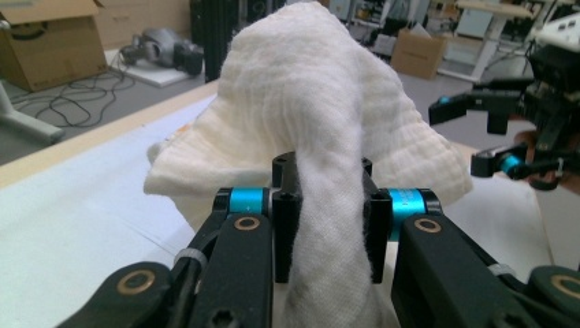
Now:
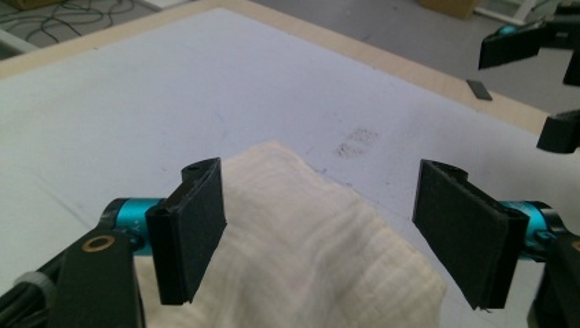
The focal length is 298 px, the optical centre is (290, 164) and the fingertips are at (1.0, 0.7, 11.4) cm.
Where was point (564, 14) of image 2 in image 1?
[478, 89]
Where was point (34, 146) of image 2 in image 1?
[116, 199]
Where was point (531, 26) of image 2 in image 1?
[458, 98]
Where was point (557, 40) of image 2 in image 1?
[476, 105]
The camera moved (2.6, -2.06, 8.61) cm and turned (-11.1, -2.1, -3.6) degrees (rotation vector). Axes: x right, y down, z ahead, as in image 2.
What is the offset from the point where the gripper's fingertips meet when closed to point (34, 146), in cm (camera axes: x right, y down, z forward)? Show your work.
Same point in image 1: (116, 199)
Lens distortion: small
Without the rotation = (116, 199) rotated by (11.1, 2.1, 3.6) degrees = (130, 131)
Shift in x = 130 - 34 = 96 px
Pixels from centre = 130 - 290 = -160 px
Depth = (focal length * move right - pixels from centre * move ahead) / shift = (298 * 2.6 - (-160) * 8.61) / 96 = (774.8 - (-1377.6)) / 96 = 2152.4 / 96 = 22.4 cm
Right of the camera: about -19.4 cm
Down from the camera: about -1.3 cm
From the fingertips = (right, down, depth) - fingertips = (-19.4, -1.3, 22.4) - (1.0, 0.7, 11.4) = (-20.4, -2.0, 11.0) cm
Between the fingers? no
